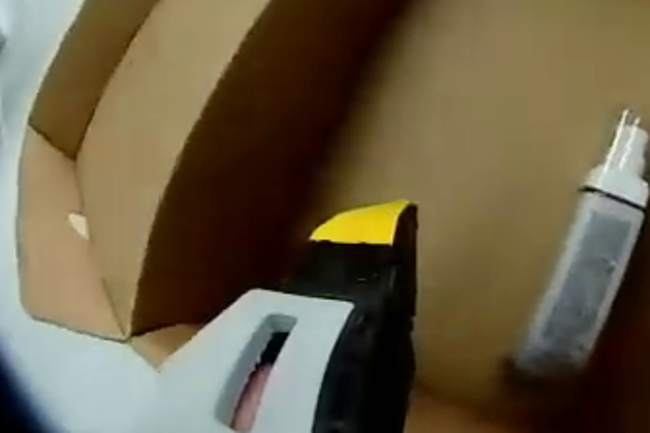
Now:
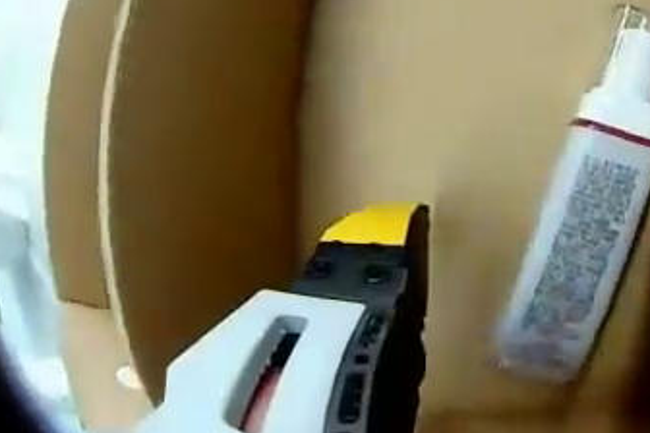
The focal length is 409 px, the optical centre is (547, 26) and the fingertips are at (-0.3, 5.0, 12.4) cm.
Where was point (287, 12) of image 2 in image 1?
[359, 31]
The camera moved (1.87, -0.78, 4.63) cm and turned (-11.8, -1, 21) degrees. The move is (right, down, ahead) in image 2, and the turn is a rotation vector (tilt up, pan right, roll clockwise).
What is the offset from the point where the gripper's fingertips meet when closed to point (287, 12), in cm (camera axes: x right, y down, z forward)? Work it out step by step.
In image 1: (359, 31)
Lens distortion: too large to triangulate
Depth by eye ≈ 13.6 cm
Right of the camera ≈ -10.2 cm
Down from the camera ≈ -0.6 cm
From the fingertips = (right, down, depth) - fingertips = (-10.2, -0.6, 13.6) - (-0.3, 5.0, 12.4) = (-9.9, -5.6, 1.2) cm
Is that point where the fingertips would close? no
